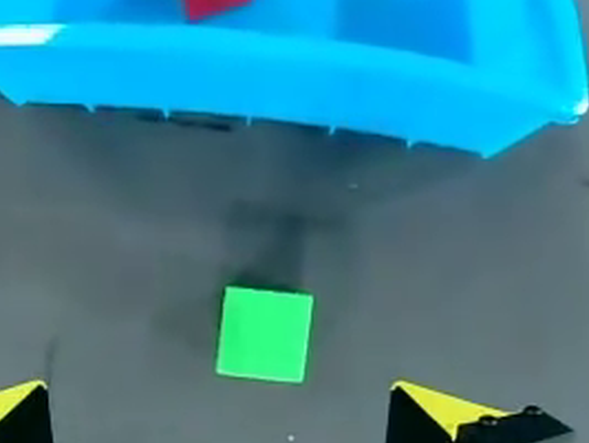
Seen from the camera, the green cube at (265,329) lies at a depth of 15.1 centimetres.
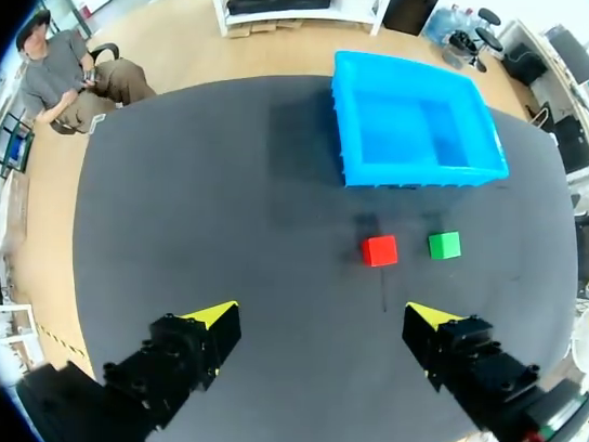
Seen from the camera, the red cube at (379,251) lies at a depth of 22.2 centimetres.
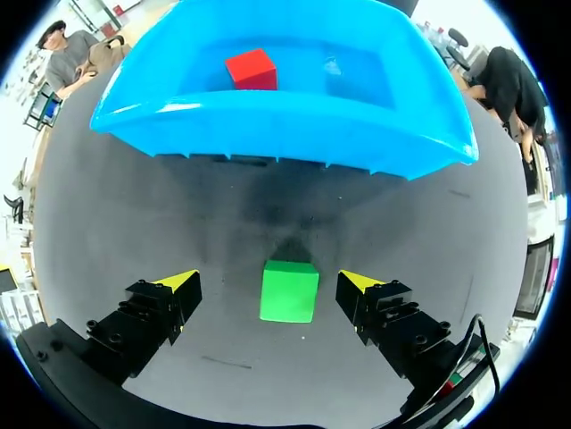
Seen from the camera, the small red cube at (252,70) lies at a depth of 10.3 centimetres.
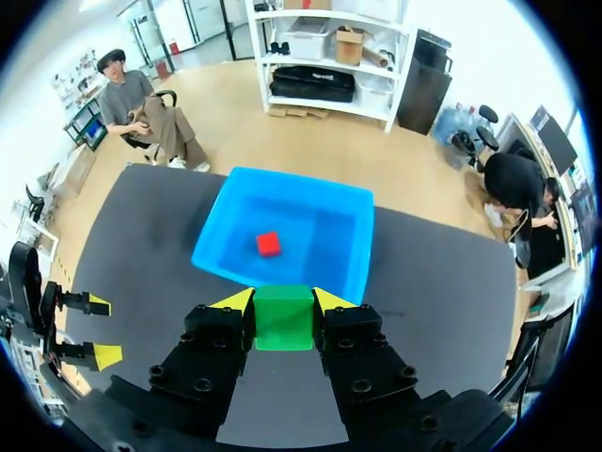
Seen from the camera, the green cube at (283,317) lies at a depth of 9.4 centimetres.
